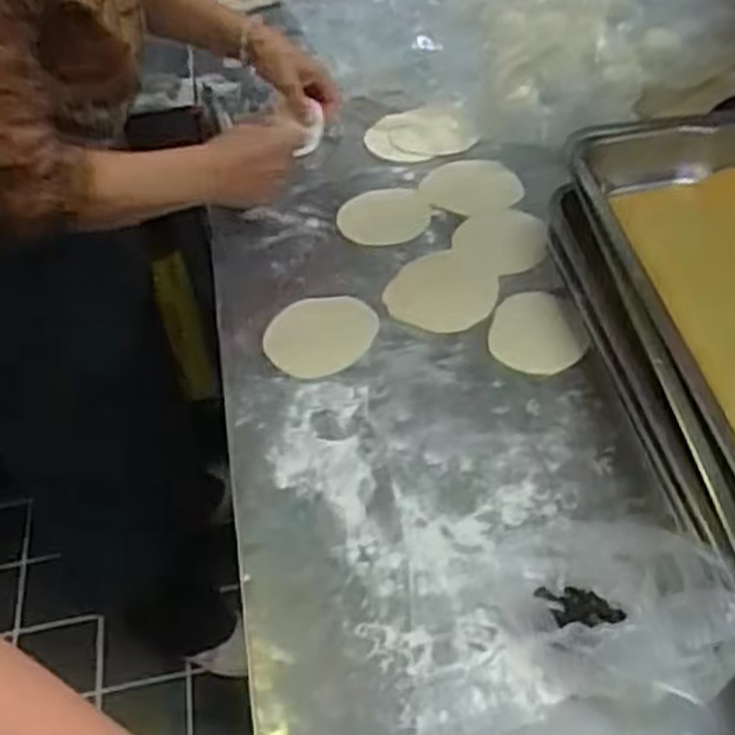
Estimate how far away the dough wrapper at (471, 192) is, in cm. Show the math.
Endpoints: (423, 197), (518, 177)
Actual size: about 11.3 cm
Apparent size = sqrt((518 - 423)^2 + (197 - 177)^2) = 97 px
Focal length: about 910 px
Distance from the camera = focal length * actual size / apparent size = 910 * 11.3 / 97 = 106.0 cm
